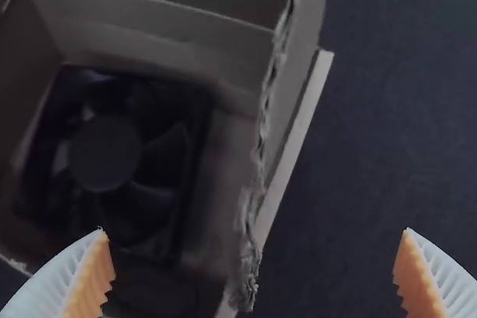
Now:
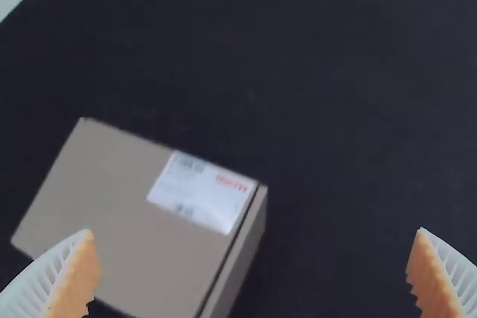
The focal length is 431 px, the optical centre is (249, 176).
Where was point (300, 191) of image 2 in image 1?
[348, 85]
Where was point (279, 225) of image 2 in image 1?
[323, 134]
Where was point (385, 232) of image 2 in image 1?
[466, 150]
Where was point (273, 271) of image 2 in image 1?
[318, 208]
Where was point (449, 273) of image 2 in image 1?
on the gripper
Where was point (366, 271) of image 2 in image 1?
[449, 206]
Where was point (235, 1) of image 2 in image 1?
out of view
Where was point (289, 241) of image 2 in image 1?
[340, 160]
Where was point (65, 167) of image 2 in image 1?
out of view
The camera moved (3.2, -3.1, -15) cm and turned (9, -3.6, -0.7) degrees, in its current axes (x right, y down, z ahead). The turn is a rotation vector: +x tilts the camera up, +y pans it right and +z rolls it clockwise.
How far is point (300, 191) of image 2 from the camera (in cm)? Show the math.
Same point in image 1: (348, 85)
Lens distortion: too large to triangulate
Depth by eye ≈ 42.0 cm
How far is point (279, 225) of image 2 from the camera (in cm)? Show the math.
Same point in image 1: (323, 134)
Lens distortion: small
With the camera's turn undone = (323, 134) rotated by (-9, 3.6, 0.7) degrees = (351, 203)
Parallax in x = 351 − 279 = 72 px
Pixels from centre = 351 − 249 = 102 px
Depth = (focal length × move right − pixels from centre × move ahead) / parallax = (431 × 3.2 − 102 × (-15)) / 72 = (1379.2 − (-1530)) / 72 = 2909.2 / 72 = 40.4 cm
